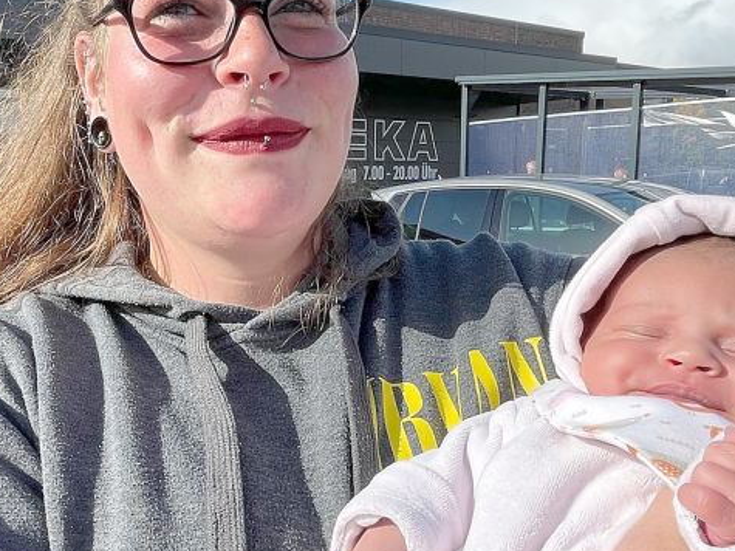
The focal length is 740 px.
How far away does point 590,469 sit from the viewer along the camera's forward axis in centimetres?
122

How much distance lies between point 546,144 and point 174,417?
10.2 metres

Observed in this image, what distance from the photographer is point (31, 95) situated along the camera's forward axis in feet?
5.71

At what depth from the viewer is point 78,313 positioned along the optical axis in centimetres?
134

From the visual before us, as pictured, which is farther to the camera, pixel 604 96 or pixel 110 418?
pixel 604 96

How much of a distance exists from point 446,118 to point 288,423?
1877 cm

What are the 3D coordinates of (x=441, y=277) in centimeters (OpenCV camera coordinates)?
(16, 0, 166)

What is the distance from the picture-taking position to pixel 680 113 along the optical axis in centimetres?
865

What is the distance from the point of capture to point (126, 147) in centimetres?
130

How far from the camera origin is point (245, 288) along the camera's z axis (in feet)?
4.85

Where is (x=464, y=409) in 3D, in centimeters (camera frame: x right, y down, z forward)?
(18, 25, 143)

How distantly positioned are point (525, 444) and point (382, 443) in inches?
9.8

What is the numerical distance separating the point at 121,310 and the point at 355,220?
0.62 metres

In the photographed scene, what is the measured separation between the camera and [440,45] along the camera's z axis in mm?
16243

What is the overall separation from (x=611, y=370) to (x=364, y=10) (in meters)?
0.89

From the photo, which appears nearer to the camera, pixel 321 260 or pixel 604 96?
pixel 321 260

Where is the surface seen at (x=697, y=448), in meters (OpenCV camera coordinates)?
(0.47, 0.25, 1.15)

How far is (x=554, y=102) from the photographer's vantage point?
22.5m

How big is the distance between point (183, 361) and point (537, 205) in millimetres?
4822

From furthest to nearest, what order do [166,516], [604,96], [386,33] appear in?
1. [604,96]
2. [386,33]
3. [166,516]

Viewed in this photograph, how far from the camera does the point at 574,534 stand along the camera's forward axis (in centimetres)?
116

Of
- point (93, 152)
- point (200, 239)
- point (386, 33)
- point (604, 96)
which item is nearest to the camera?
point (200, 239)

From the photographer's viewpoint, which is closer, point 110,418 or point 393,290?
point 110,418
